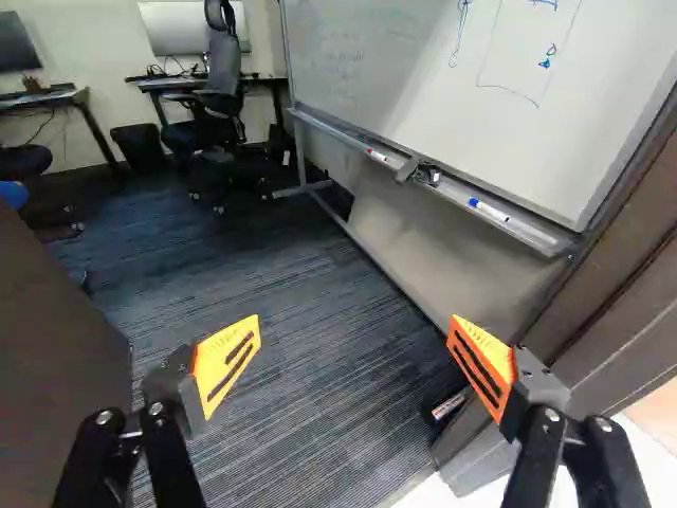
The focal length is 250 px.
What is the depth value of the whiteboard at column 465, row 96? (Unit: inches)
The depth is 26 inches.
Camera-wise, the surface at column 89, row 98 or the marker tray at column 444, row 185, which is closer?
The marker tray at column 444, row 185, by the look of it.
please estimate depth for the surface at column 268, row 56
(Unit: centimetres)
264 centimetres or so.
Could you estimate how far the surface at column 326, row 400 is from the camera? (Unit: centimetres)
I'd say 96 centimetres.
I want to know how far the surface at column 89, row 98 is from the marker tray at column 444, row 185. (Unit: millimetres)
They're about 3155 millimetres apart.
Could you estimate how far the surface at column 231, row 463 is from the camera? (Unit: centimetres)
It's 81 centimetres away.
